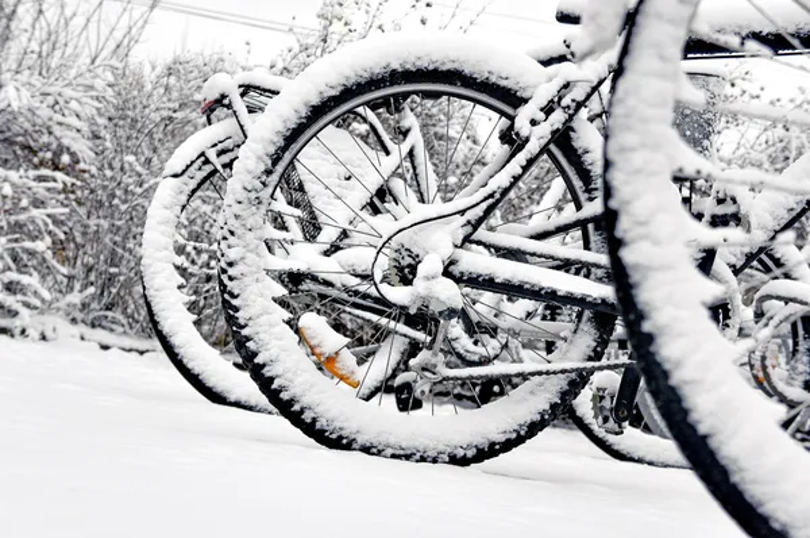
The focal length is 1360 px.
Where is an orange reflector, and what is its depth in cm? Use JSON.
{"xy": [330, 362], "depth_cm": 223.5}
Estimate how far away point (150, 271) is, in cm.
284.1
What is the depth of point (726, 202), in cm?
194.6
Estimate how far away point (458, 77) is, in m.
2.099
